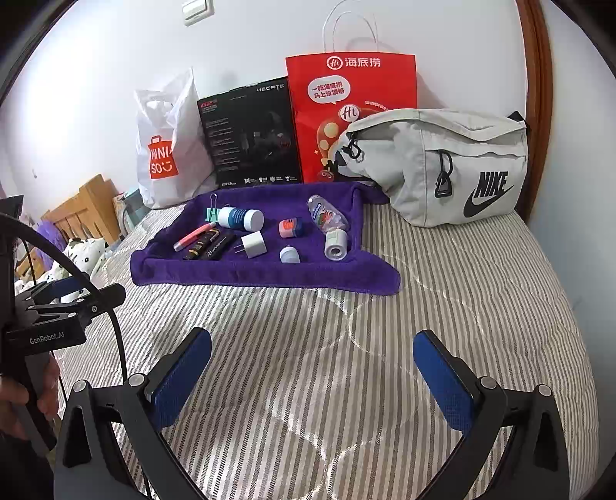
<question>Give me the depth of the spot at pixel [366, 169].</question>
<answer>~12.9 inches</answer>
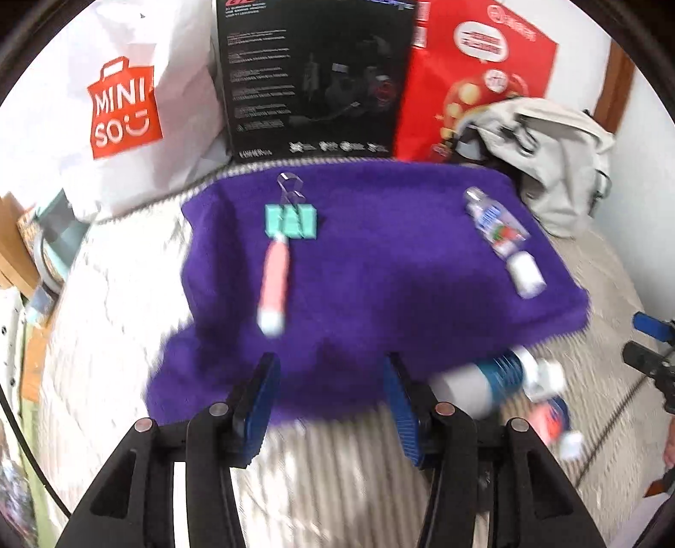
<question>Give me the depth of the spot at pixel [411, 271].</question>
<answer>~8.4 inches</answer>
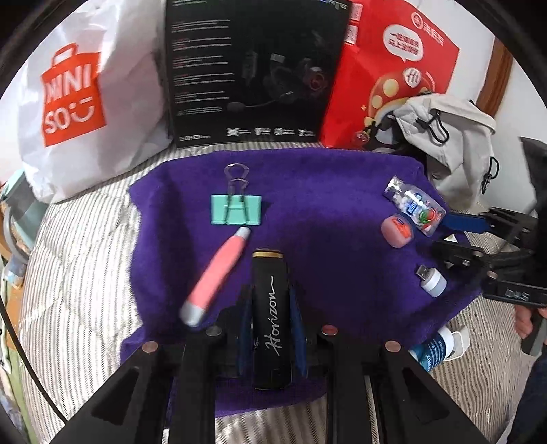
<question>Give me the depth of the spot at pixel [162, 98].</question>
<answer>~7.4 inches</answer>
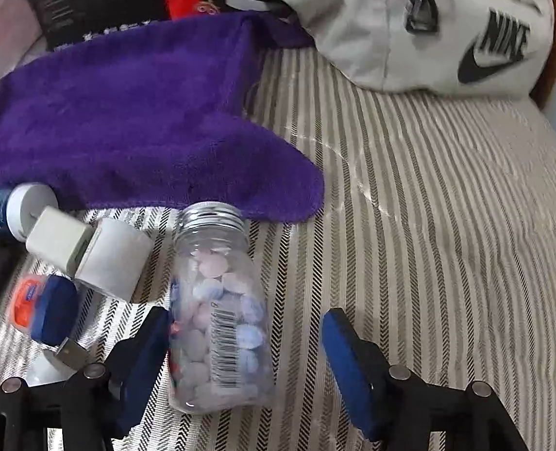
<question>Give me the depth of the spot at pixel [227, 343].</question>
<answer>~3.5 inches</answer>
